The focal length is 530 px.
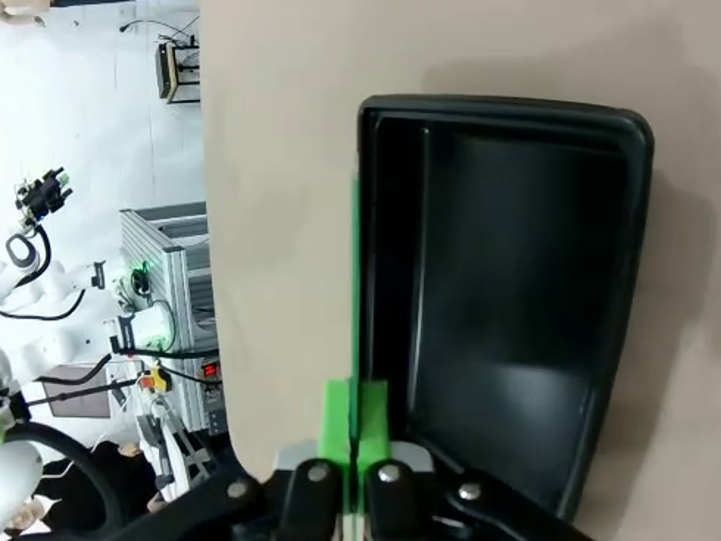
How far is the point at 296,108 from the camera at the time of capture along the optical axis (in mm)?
343

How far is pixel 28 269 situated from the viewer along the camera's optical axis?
1428 mm

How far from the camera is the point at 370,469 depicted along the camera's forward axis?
10.8 cm

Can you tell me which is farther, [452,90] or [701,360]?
[452,90]

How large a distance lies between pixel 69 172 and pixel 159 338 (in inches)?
67.22

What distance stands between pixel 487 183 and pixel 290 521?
0.528 feet

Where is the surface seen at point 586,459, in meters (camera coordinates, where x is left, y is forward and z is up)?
(-0.075, 0.155, -0.062)

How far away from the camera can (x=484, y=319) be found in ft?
0.737

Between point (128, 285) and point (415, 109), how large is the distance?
1.861 m

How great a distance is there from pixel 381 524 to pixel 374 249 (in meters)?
0.164

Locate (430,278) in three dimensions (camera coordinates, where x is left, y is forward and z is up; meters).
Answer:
(-0.034, 0.252, -0.004)

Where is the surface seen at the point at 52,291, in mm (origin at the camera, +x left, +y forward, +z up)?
(1325, 1992, -94)

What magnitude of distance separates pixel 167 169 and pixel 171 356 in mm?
1812

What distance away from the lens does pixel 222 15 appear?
435mm

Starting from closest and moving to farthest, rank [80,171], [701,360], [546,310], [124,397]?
1. [701,360]
2. [546,310]
3. [124,397]
4. [80,171]

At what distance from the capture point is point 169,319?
149.5 cm

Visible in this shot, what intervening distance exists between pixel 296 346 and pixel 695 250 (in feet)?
1.015

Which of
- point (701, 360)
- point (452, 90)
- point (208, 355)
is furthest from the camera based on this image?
point (208, 355)

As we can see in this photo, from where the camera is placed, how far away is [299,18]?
32.2cm

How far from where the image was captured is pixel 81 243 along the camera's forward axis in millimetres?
2721

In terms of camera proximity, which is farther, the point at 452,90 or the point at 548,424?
the point at 452,90

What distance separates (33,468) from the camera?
1.731 ft

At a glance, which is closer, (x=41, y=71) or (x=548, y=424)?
(x=548, y=424)
